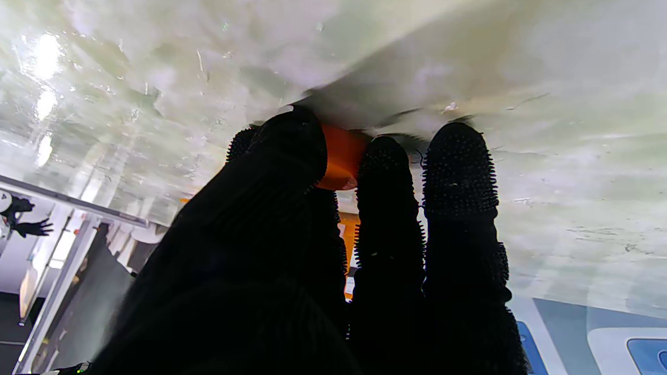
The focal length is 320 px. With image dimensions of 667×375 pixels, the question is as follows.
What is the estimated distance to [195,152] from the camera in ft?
0.582

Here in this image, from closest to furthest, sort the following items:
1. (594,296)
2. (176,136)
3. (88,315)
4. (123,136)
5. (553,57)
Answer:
(553,57), (176,136), (123,136), (594,296), (88,315)

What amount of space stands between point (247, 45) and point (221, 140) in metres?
0.077

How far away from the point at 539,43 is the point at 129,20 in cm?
9.8

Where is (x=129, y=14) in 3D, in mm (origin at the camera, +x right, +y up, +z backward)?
(-53, 45, -81)

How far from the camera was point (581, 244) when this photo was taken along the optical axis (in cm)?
16.9

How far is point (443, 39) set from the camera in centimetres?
6.8

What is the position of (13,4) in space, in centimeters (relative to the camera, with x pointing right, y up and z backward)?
(-9.2, 5.2, -8.6)

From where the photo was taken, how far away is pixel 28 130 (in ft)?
0.727

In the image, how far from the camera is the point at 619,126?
81 mm

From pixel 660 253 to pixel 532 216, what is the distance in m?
0.067

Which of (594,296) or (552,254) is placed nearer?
(552,254)

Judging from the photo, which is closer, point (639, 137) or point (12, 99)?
point (639, 137)

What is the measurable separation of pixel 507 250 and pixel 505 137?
14.1 cm

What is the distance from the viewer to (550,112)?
0.082 metres

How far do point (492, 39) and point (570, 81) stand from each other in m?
0.021

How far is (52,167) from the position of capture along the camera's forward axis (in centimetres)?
34.9

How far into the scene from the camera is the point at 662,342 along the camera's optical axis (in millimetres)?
441

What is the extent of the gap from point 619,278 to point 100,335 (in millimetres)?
1786

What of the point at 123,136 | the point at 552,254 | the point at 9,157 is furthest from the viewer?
the point at 9,157

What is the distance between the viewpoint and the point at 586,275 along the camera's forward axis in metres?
0.230

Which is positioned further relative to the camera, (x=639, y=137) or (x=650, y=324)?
(x=650, y=324)

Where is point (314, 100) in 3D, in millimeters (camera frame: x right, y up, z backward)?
(-6, 27, -101)
